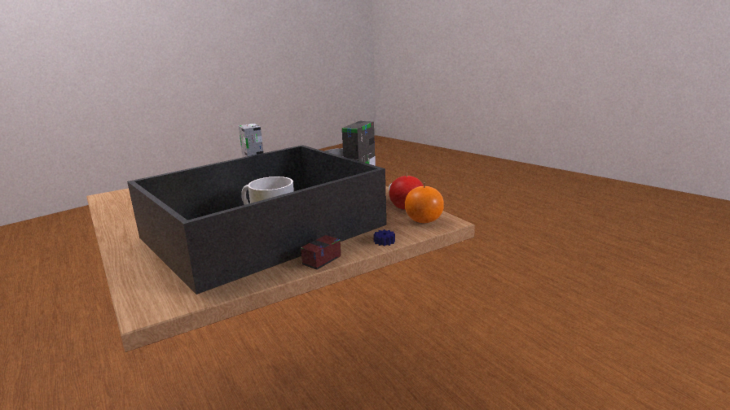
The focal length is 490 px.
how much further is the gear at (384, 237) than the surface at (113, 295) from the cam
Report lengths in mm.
129 millimetres

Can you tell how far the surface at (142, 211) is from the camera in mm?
905 millimetres

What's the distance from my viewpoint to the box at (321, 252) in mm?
822 millimetres

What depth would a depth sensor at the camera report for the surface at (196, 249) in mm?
742 millimetres

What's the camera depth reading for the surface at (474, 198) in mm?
2923 millimetres

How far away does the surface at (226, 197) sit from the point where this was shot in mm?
1070 millimetres

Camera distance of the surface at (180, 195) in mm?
1002 millimetres

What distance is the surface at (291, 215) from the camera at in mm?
838 millimetres

